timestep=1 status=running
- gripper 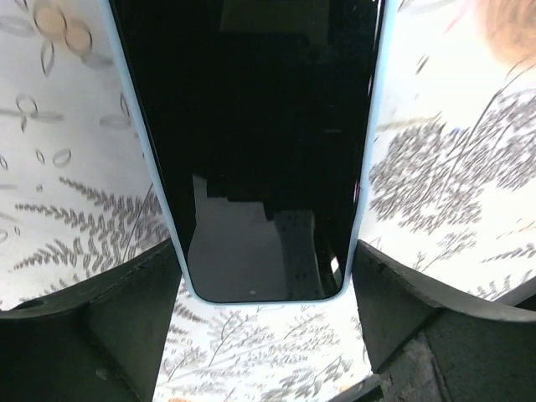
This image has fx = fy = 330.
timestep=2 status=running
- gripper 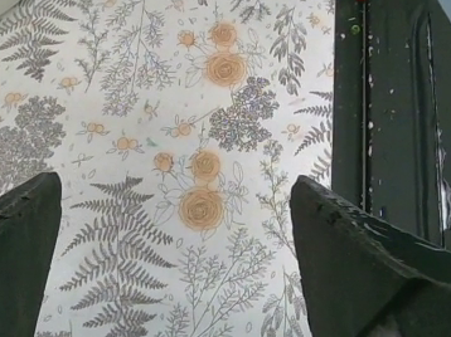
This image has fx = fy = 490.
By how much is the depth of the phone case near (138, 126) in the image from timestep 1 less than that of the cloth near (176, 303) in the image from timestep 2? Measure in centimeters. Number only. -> 30.7
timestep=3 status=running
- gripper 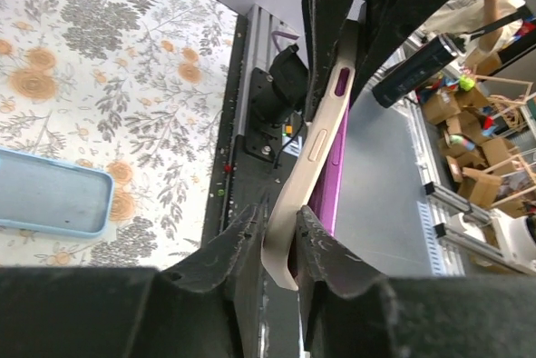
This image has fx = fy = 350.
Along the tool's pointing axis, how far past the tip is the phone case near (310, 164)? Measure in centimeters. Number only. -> 2.1
